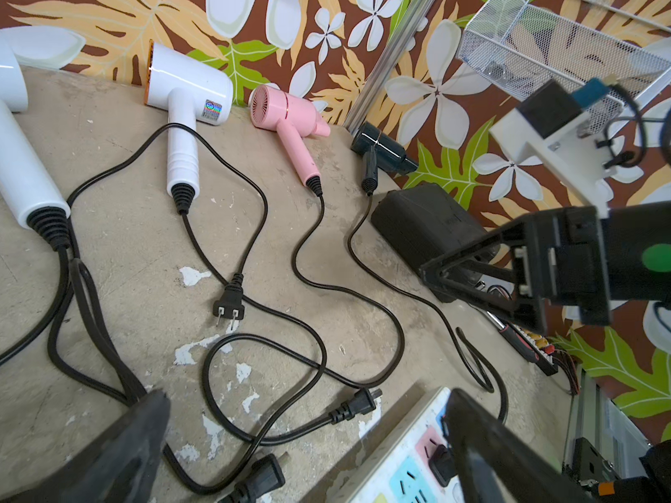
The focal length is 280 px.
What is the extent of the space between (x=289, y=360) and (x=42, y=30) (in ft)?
1.62

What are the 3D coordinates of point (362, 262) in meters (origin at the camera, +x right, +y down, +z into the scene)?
(0.038, 0.015, 0.425)

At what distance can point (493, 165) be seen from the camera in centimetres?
63.4

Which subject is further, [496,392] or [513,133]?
[496,392]

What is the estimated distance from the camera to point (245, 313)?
26.7cm

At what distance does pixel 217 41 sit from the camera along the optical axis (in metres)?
0.46

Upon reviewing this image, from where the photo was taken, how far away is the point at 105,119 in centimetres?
31.9

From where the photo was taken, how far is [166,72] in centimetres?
34.5

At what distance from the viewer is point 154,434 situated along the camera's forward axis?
0.08m

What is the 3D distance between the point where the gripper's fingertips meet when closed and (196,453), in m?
0.15

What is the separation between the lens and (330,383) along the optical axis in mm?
273

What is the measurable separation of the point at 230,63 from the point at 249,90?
0.223ft

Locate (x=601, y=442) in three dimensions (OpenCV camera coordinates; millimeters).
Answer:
(400, 271, 471)

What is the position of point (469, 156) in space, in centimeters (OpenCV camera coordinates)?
(29.6, -20.2, 66.2)

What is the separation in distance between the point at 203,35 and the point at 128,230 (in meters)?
0.37

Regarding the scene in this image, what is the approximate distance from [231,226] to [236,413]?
0.622 ft

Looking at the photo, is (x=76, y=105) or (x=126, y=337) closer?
(x=126, y=337)

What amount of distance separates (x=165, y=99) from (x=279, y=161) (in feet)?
0.61

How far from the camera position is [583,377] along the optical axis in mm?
580

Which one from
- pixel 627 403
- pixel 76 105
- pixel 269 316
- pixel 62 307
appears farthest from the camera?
pixel 627 403

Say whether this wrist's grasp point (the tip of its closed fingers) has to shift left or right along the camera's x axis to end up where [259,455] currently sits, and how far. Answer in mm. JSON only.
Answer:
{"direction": "left", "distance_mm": 48}

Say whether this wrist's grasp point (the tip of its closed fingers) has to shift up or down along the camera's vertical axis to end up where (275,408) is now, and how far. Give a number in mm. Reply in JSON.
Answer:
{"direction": "down", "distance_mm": 73}

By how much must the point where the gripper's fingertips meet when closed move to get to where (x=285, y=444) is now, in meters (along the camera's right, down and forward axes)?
(-0.031, 0.092, 0.124)

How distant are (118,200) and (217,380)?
19.6 cm

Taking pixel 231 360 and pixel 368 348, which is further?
pixel 368 348

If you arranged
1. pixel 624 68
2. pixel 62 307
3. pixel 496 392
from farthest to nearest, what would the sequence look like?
1. pixel 624 68
2. pixel 496 392
3. pixel 62 307

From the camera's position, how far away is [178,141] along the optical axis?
0.31 m
